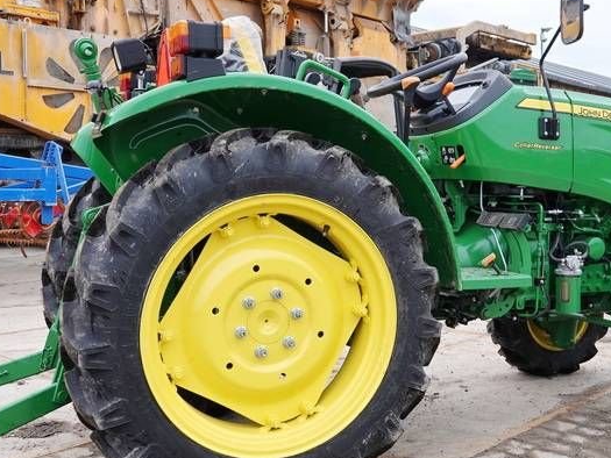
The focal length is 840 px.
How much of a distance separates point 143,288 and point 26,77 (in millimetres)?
7264

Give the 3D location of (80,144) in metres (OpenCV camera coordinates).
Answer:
(-0.80, -0.30, 3.03)

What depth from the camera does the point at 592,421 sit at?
12.0ft

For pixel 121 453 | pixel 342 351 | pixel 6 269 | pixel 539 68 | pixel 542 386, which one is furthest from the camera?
pixel 6 269

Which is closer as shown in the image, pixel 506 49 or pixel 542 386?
pixel 542 386

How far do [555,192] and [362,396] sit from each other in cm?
147

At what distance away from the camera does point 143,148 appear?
2702 millimetres

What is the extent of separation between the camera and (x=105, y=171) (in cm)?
300

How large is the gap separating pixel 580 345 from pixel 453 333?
1.37m

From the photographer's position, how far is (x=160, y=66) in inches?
122

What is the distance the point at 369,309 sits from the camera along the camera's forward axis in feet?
8.96

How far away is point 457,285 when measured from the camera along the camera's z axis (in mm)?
2930

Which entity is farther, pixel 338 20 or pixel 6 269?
pixel 338 20

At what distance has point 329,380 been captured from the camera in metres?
2.82

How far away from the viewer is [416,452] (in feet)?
10.7

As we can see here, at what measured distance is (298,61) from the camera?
3.45m

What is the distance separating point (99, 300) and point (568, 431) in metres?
2.15

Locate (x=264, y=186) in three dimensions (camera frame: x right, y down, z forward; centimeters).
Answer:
(-12, -13, 249)

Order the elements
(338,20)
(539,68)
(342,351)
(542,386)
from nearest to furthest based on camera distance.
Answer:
(342,351)
(539,68)
(542,386)
(338,20)

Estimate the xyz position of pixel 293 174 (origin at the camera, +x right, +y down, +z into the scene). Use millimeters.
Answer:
(-34, -163, 2520)

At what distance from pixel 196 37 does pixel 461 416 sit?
2179mm

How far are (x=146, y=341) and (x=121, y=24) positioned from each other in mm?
8161

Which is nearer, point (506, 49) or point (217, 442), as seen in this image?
point (217, 442)
